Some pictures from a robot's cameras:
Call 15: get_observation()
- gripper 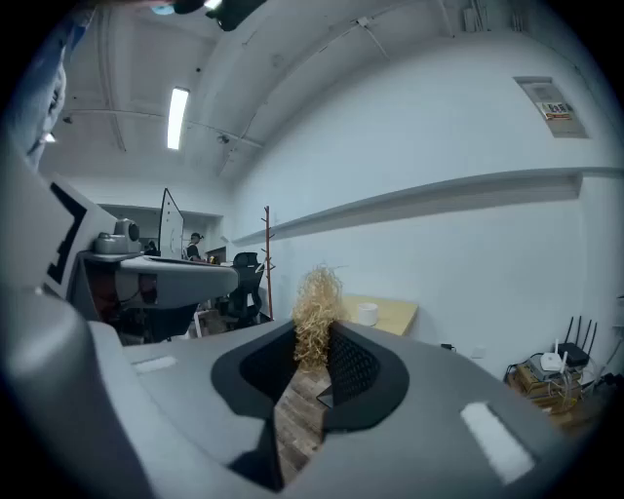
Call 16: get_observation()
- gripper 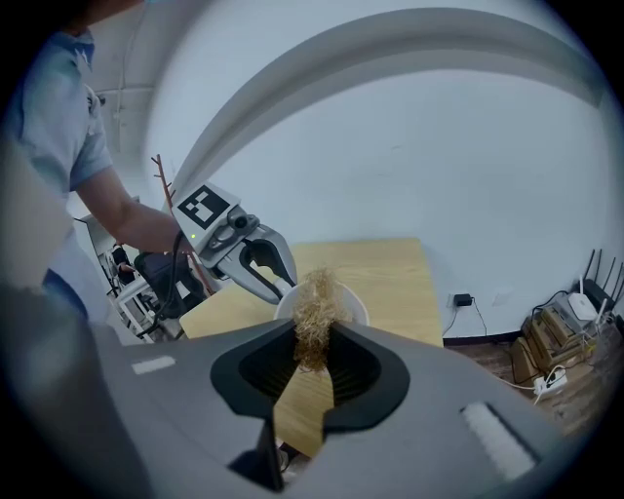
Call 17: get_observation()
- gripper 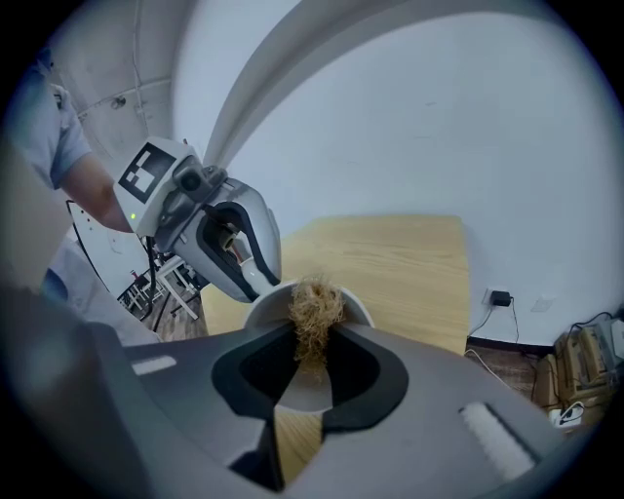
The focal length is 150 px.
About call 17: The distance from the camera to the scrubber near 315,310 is 103 mm.
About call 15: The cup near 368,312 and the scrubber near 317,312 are 607 mm apart.
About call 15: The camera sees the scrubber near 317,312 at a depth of 100 mm.
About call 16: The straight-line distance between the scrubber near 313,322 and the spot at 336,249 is 471 mm.
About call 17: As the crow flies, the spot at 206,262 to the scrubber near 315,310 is 97 mm.
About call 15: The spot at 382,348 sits 64 mm from the camera.
